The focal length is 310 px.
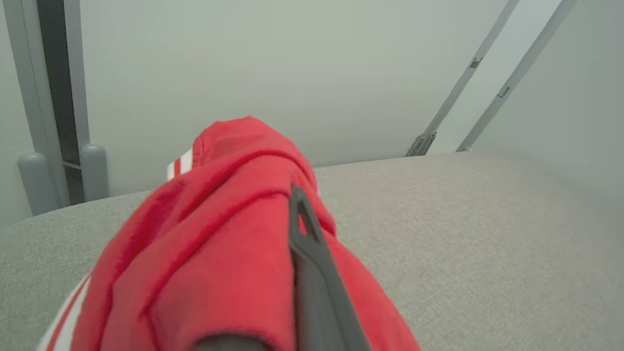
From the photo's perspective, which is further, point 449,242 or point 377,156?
point 377,156

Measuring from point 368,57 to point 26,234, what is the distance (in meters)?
0.69

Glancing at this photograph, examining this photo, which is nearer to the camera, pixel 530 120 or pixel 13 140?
pixel 13 140

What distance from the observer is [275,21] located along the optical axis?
52.0 centimetres

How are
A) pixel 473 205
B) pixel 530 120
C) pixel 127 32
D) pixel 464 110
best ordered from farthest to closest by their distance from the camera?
pixel 464 110 → pixel 530 120 → pixel 473 205 → pixel 127 32

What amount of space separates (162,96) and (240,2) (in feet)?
0.65

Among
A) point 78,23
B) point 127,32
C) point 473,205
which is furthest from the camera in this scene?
point 473,205

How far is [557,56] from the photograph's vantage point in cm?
83.4

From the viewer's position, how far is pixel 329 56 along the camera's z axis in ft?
2.10

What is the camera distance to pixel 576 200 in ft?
2.12

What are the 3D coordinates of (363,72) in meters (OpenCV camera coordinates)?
(0.122, -0.245, 0.736)

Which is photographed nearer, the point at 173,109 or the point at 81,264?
the point at 81,264

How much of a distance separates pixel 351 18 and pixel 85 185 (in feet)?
1.94

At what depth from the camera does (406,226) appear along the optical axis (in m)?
0.37

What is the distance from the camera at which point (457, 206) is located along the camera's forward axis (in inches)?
17.55

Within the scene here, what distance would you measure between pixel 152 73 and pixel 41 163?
224mm

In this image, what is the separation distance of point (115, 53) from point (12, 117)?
16.7cm

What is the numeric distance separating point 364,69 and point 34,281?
70.6 cm

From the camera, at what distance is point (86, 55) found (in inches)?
15.22

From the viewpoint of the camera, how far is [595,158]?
0.76 metres

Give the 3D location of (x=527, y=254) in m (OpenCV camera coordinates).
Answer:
(0.279, 0.103, 0.405)

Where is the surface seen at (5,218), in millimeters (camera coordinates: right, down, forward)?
(-512, 71, 446)

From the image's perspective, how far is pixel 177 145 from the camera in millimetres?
568
